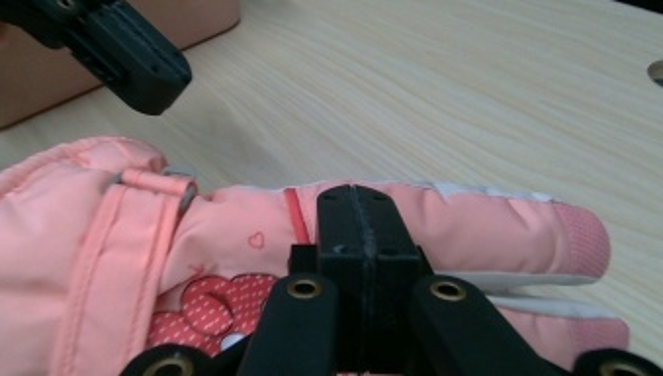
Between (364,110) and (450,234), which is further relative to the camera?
(364,110)

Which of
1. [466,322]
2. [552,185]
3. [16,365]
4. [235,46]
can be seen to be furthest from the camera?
[235,46]

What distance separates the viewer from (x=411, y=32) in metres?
0.376

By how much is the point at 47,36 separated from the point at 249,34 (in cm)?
24.4

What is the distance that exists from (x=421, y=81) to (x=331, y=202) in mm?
257

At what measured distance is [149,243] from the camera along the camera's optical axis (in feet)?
0.379

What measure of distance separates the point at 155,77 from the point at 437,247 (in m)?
0.121

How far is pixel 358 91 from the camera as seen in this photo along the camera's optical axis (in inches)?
12.72

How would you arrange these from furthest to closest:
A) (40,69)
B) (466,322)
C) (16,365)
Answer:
(40,69) > (16,365) > (466,322)

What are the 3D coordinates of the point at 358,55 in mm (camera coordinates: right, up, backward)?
(22, 110, -355)

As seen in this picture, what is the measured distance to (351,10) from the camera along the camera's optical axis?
1.331ft

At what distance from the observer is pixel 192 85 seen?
0.335 meters

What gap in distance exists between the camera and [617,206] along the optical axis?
24.7 cm

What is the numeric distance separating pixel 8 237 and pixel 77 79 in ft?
0.905

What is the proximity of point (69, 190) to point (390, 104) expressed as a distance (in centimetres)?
23.3

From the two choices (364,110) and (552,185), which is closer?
(552,185)

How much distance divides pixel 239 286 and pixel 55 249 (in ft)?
0.163

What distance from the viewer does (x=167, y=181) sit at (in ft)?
0.388

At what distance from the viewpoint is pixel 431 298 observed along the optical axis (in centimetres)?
6.9

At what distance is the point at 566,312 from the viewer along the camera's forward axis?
0.107m

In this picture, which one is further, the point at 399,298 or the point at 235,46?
the point at 235,46

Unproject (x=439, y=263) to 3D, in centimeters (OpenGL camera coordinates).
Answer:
(2.8, -2.0, -11.4)

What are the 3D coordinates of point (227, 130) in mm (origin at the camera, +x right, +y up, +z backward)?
(-73, 41, -297)
